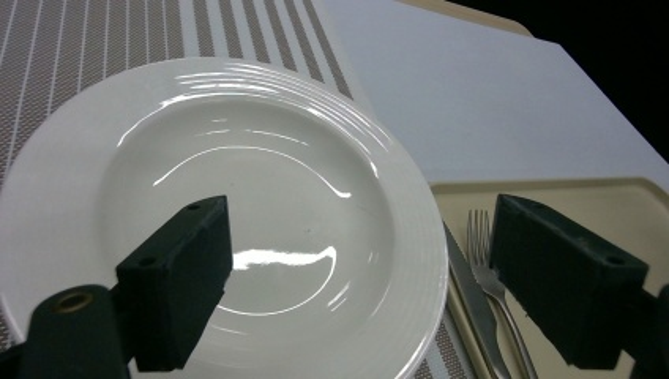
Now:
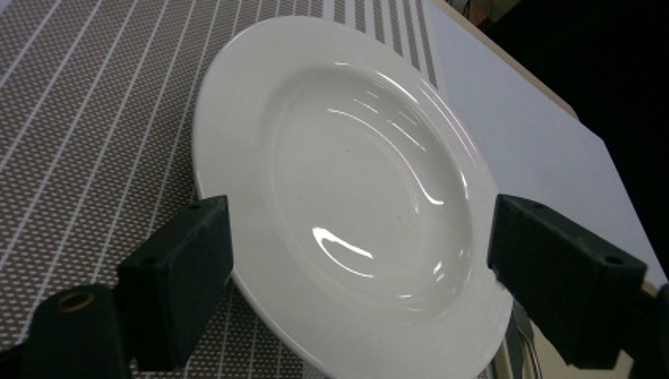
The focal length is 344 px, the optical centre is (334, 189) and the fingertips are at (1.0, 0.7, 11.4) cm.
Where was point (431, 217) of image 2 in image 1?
[348, 214]
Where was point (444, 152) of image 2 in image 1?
[344, 143]
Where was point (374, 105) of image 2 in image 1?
[251, 125]
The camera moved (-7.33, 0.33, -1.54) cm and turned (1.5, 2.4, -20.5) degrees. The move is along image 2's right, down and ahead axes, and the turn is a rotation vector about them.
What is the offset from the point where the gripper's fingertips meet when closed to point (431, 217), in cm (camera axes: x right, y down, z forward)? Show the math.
Same point in image 1: (348, 214)
Lens distortion: small
Corrected for the turn = (348, 214) rotated by (-1.5, -2.4, 20.5) degrees = (323, 224)
Disparity in x = 323 - 431 = -108 px
Pixels from centre = 323 - 334 = -11 px
Depth = (focal length * move right - pixels from centre * move ahead) / disparity = (344 * (-7.33) - (-11) * (-1.54)) / (-108) = (-2521.52 - 16.94) / (-108) = -2538.46 / (-108) = 23.5 cm
Right of the camera = (x - centre x) * depth / focal length = (431 - 334) * 23.5 / 344 = 6.6 cm
Down from the camera = (y - centre y) * depth / focal length = (217 - 189) * 23.5 / 344 = 1.9 cm
From the fingertips = (right, down, depth) - fingertips = (6.6, 1.9, 23.5) - (1.0, 0.7, 11.4) = (5.6, 1.2, 12.1) cm
Between the fingers? no
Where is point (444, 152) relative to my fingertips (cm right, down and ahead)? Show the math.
Same point in image 1: (344, 143)
Lens distortion: small
Corrected for the turn = (344, 143) rotated by (-1.5, -2.4, 20.5) degrees = (344, 156)
Disparity in x = 344 - 444 = -100 px
Pixels from centre = 344 - 334 = 10 px
Depth = (focal length * move right - pixels from centre * move ahead) / disparity = (344 * (-7.33) - 10 * (-1.54)) / (-100) = (-2521.52 - (-15.4)) / (-100) = -2506.12 / (-100) = 25.1 cm
Right of the camera = (x - centre x) * depth / focal length = (444 - 334) * 25.1 / 344 = 8.0 cm
Down from the camera = (y - centre y) * depth / focal length = (152 - 189) * 25.1 / 344 = -2.7 cm
From the fingertips = (right, down, depth) - fingertips = (8.0, -2.7, 25.1) - (1.0, 0.7, 11.4) = (7.0, -3.4, 13.7) cm
Between the fingers? no
